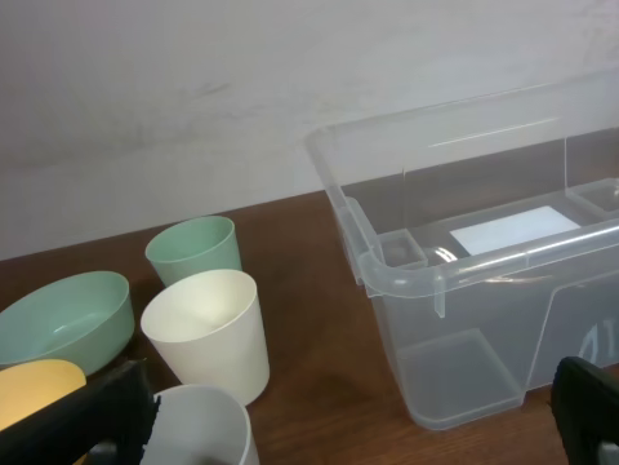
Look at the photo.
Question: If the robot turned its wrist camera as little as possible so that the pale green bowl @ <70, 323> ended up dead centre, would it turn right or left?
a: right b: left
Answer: b

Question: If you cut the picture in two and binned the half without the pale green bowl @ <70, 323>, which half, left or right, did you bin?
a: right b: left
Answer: a

